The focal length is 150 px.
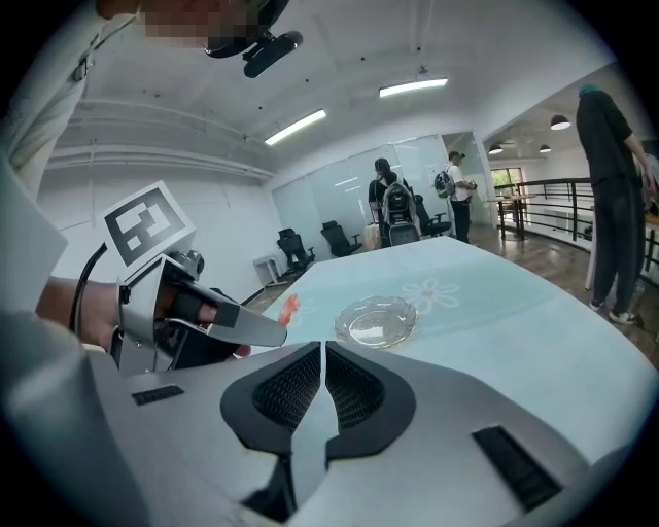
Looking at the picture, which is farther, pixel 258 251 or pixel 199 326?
pixel 258 251

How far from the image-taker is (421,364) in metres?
0.06

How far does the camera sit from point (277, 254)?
10.279 ft

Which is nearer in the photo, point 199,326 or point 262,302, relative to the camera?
point 199,326

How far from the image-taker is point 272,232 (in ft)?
12.45

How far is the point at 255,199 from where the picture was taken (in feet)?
11.27

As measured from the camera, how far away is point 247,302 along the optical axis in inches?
112.76

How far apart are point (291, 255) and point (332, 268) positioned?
7.542 ft

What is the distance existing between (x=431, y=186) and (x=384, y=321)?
3694 millimetres

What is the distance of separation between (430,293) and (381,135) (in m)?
3.77

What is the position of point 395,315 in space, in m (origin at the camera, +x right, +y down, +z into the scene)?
(0.134, 0.101, 0.283)

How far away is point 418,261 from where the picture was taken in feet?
1.71

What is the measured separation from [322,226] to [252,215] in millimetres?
1657

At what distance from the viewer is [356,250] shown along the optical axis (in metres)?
3.11

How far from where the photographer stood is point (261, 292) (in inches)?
126.87

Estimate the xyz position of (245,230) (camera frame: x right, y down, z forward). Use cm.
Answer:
(-175.9, -73.2, 309.2)

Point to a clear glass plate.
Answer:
(376, 322)

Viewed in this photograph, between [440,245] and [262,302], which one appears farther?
[262,302]
